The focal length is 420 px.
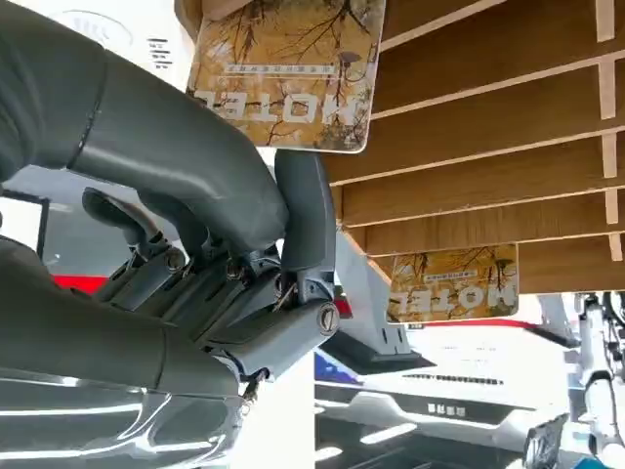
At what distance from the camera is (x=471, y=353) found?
7244 millimetres

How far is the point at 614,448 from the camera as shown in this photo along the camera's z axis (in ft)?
5.16

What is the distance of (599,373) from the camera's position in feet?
5.41

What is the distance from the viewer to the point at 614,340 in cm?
172.1

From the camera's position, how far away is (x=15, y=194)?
2638 millimetres

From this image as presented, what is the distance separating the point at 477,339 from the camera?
23.712ft

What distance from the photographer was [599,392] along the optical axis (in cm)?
164.0

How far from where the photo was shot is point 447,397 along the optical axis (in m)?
7.35
